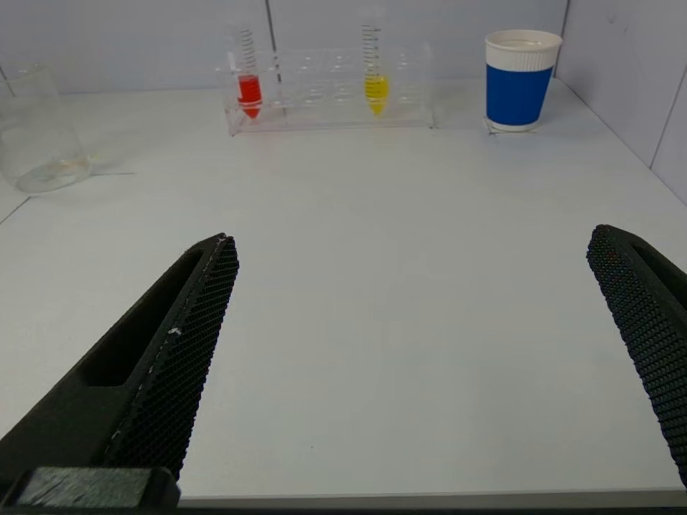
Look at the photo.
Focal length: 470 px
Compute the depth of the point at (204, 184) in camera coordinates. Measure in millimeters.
Approx. 461 mm.
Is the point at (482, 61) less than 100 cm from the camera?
Yes.
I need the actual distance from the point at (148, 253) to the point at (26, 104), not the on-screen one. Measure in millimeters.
Approx. 188 mm.
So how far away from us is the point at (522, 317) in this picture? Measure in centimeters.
Approx. 28.9 cm.
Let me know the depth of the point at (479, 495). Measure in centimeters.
Approx. 20.5 cm.
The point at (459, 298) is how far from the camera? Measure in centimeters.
Approx. 30.8 cm.
